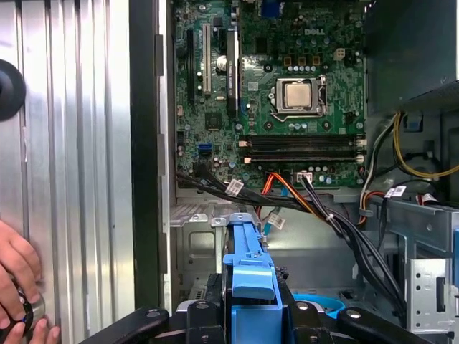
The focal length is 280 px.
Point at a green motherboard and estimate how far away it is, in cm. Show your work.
Pixel: (270, 75)
Edges: (176, 93), (363, 93)
Size in pixels = 363 - 176 = 187 px
Real size ~ 24.3 cm
Depth = focal length * real size / size in pixels = 280 * 24.3 / 187 = 36.4 cm
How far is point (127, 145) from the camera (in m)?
0.383
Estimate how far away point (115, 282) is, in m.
0.387
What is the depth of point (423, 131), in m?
0.375
